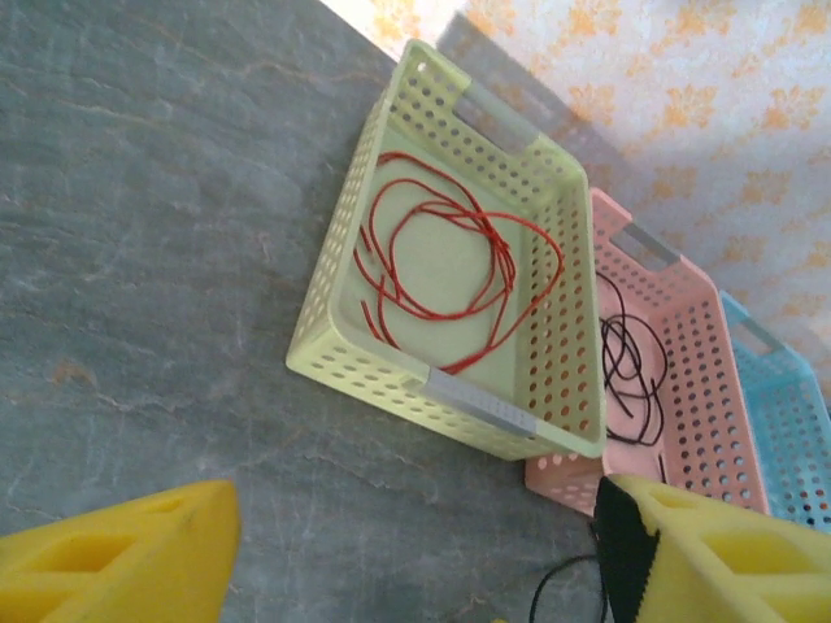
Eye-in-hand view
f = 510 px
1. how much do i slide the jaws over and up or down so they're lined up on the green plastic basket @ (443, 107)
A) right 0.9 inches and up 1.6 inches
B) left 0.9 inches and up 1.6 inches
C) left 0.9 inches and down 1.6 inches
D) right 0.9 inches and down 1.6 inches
A)
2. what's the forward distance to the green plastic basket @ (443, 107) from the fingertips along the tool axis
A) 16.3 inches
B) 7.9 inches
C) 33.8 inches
A)
